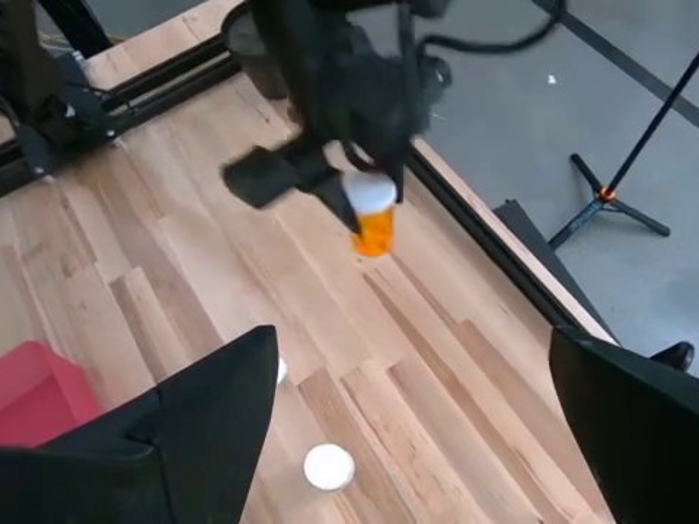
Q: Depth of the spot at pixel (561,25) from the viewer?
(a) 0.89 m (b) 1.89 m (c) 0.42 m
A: (b)
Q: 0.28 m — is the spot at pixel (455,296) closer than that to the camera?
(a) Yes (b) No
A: (b)
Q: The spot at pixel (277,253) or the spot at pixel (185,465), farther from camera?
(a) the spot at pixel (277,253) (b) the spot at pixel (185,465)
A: (a)
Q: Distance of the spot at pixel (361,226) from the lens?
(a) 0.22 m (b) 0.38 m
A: (b)
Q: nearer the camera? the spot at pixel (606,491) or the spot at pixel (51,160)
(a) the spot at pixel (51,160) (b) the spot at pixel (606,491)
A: (b)
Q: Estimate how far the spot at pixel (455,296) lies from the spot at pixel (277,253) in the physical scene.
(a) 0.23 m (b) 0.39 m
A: (a)
